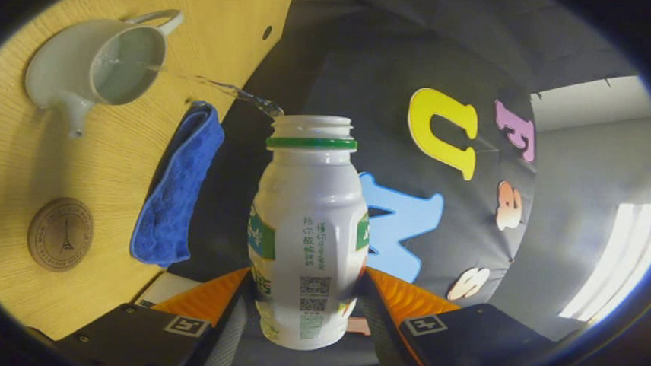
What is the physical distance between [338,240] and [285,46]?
0.700 metres

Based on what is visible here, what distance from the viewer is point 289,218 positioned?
9.7 cm

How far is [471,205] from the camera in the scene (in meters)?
0.650

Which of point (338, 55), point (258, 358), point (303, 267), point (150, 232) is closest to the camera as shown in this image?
point (303, 267)

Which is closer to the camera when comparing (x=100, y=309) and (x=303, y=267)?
(x=303, y=267)

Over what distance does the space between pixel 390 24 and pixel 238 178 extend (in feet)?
2.289

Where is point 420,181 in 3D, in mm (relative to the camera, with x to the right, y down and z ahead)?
(253, -9, 628)

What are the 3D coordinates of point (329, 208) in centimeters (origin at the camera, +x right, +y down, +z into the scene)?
(0.2, 1.1, 9.9)

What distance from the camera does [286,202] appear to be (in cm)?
9.8

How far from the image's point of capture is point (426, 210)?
60.6 cm

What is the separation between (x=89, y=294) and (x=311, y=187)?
0.961 feet

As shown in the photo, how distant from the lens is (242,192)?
518 millimetres

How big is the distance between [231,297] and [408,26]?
889mm

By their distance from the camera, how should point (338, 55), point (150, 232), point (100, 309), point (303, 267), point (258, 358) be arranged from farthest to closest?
point (338, 55)
point (258, 358)
point (150, 232)
point (100, 309)
point (303, 267)

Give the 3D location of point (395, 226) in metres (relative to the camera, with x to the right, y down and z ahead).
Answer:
(0.171, 0.112, 0.575)

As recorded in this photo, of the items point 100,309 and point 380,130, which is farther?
point 380,130

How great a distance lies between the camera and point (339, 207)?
10.0cm

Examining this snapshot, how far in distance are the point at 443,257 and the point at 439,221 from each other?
112mm

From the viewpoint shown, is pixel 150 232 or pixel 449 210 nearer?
pixel 150 232

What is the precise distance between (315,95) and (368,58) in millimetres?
214

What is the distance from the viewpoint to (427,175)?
63.2 cm

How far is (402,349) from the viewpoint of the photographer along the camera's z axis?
65mm

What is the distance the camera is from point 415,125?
2.054 feet
